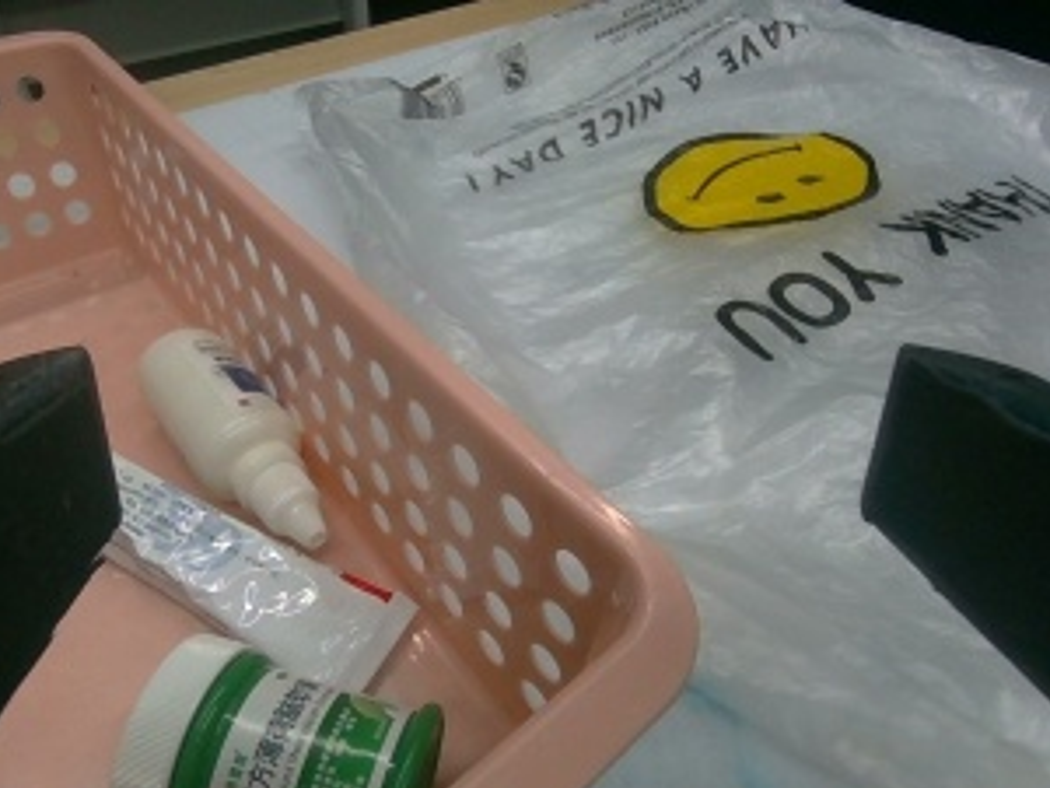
direction to move the pink perforated basket at pixel (551,527) to reach the tube, left or right: left
direction to move the pink perforated basket at pixel (551,527) to reach the green-labelled jar, left or right: left
the depth move for the pink perforated basket at pixel (551,527) to reach the tube, relative to the camera, is farther
Left/right direction to push the pink perforated basket at pixel (551,527) to the small white bottle: left.
the depth move for the small white bottle to reach the pink perforated basket at pixel (551,527), relative to the camera, is closer
Along the image's vertical axis, the tube is displaced from the green-labelled jar in this direction: up.
the on-screen vertical direction for getting the green-labelled jar to the small white bottle is up
the green-labelled jar is the destination; in depth from the camera, the small white bottle goes closer
